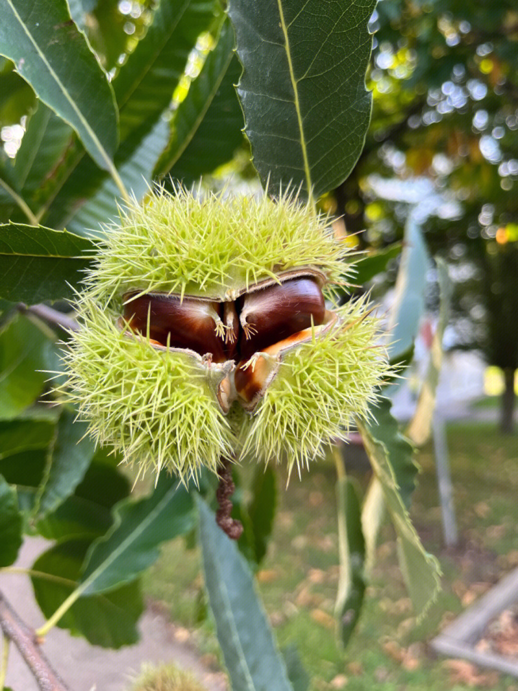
what depth is the brown chestnut nut @ x=179, y=322 at
Answer in inches. around 7.7 inches
Estimate the physical length of the brown chestnut nut @ x=179, y=322 from the picture. Answer in inches. around 1.1 inches
What is the distance between the camera and the narrow drooping leaf @ x=399, y=512? Answer in inches. around 8.6 inches
